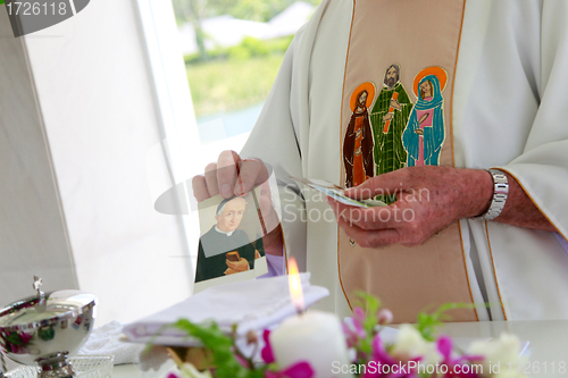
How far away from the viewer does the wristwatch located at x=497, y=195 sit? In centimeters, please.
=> 100.3
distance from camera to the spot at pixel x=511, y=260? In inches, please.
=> 40.9
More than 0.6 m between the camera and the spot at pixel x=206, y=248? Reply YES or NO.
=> YES
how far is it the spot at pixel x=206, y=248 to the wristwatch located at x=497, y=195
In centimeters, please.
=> 40.8
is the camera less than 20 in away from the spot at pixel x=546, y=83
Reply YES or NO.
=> NO
